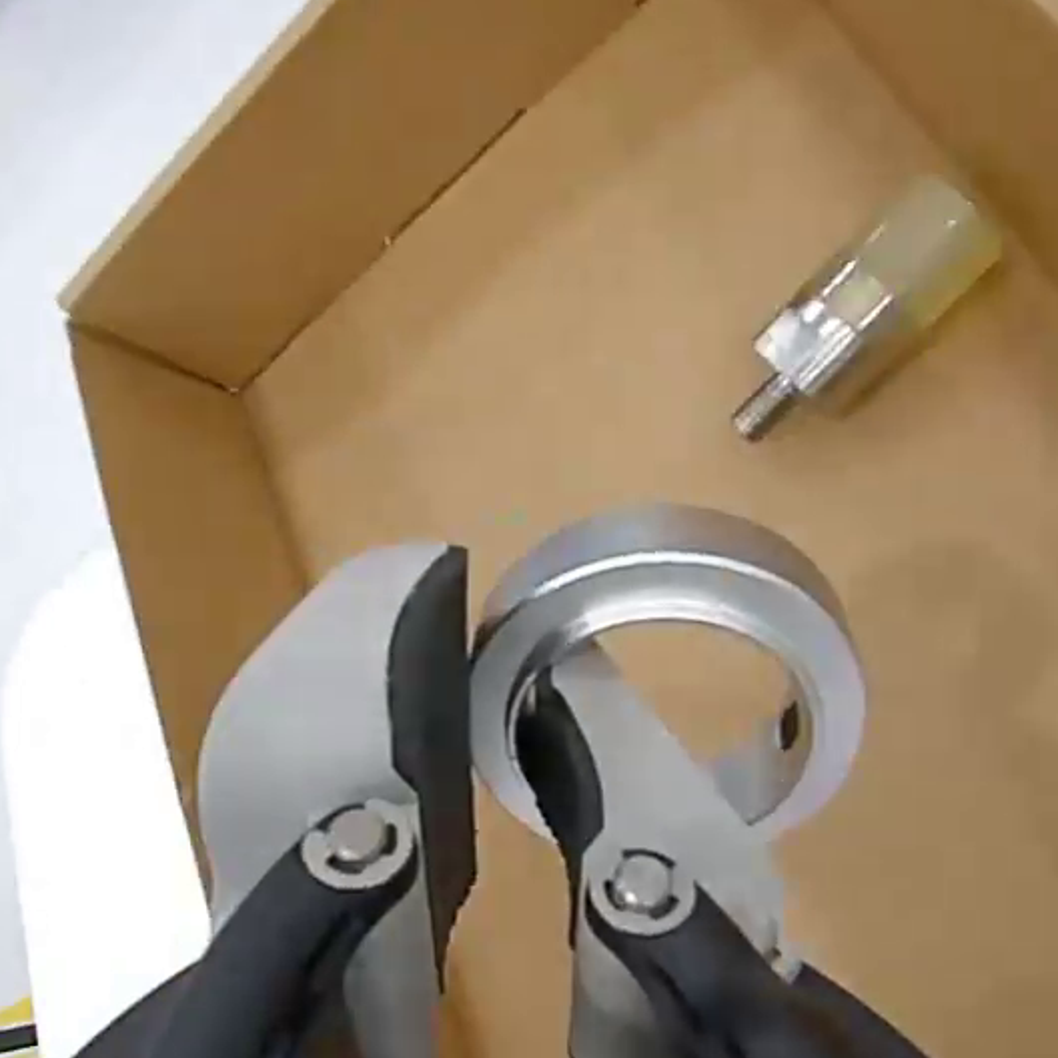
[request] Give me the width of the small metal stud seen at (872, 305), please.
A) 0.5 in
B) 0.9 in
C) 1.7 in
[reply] B)
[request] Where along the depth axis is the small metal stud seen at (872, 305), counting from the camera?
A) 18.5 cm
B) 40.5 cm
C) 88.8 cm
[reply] A)
